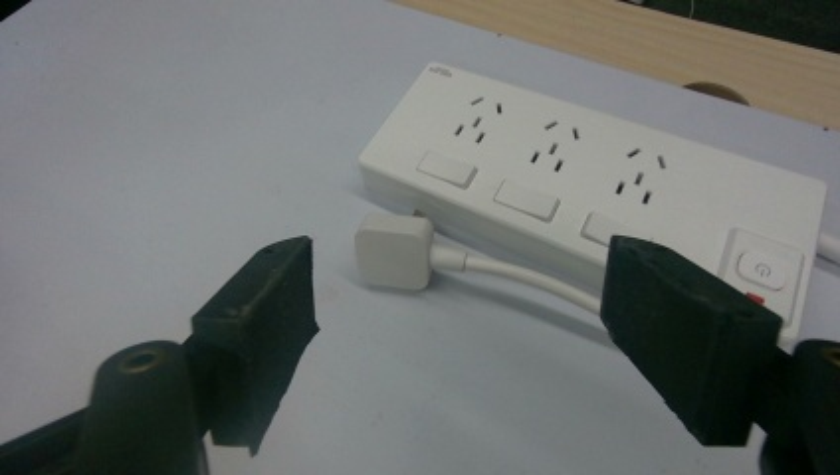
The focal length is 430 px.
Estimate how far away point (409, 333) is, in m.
0.211
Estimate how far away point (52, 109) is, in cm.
32.1
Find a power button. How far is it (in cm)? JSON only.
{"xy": [759, 266], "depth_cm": 18.1}
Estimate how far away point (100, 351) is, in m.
0.224
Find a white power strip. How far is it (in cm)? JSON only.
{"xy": [529, 173], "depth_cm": 21.8}
